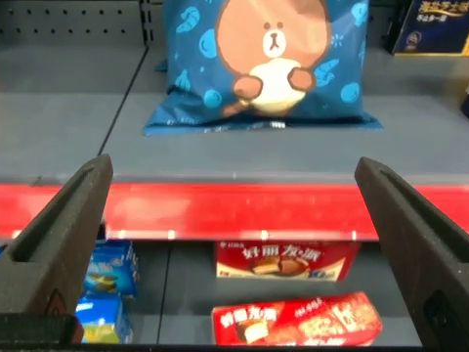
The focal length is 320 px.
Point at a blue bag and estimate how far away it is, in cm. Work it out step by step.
Position in the image: (266, 55)
Edges: (167, 67), (362, 61)
Apparent span = √((362 − 167)² + (67 − 61)²) = 195 px
Real span ≈ 17.2 cm
Distance = focal length × real span / apparent span = 320 × 17.2 / 195 = 28.2 cm
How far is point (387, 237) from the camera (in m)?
0.102
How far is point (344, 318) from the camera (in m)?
0.487
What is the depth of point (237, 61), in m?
0.267
